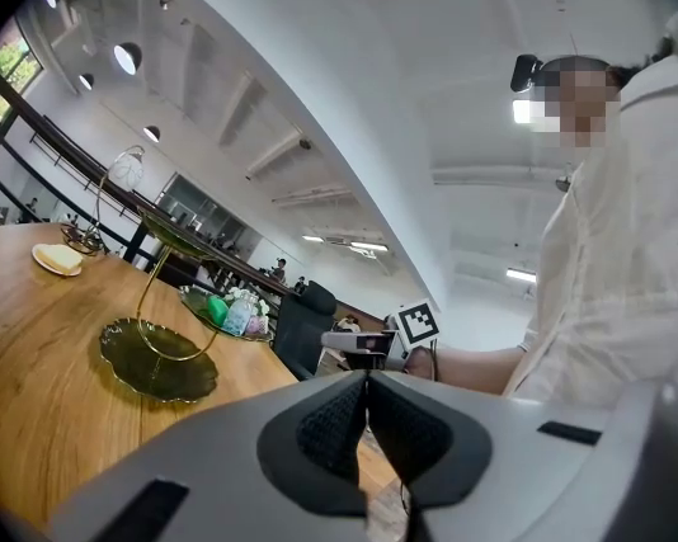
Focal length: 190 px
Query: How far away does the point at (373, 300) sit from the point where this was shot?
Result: The z-distance from the camera to the point at (373, 300) is 17.4ft.
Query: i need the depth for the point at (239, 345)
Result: The range from the camera to the point at (239, 345) is 2.1ft.
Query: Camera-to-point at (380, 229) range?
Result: The point at (380, 229) appears at a camera distance of 7.4ft.
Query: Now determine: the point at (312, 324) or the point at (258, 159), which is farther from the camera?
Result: In terms of distance to the camera, between the point at (312, 324) and the point at (258, 159) the larger belongs to the point at (258, 159).
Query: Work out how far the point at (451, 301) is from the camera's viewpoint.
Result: The scene depth at the point at (451, 301) is 13.1ft.
